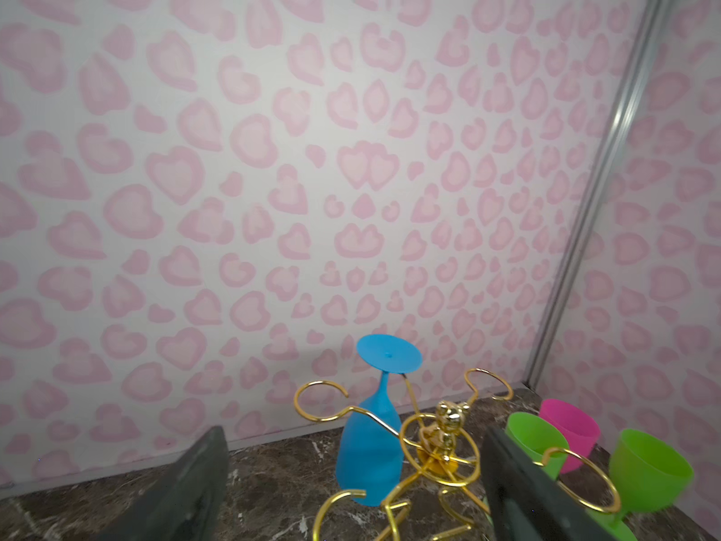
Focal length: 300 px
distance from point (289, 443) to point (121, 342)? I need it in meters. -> The real-world distance between point (289, 443) and point (121, 342) is approximately 0.337 m.
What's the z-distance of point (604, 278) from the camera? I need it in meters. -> Along the camera's viewing axis, point (604, 278) is 0.766 m out.
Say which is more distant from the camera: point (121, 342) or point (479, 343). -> Given point (121, 342) and point (479, 343), the farther one from the lens is point (479, 343).
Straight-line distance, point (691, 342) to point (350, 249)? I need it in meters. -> A string stretched from point (691, 342) to point (350, 249) would measure 0.714 m.
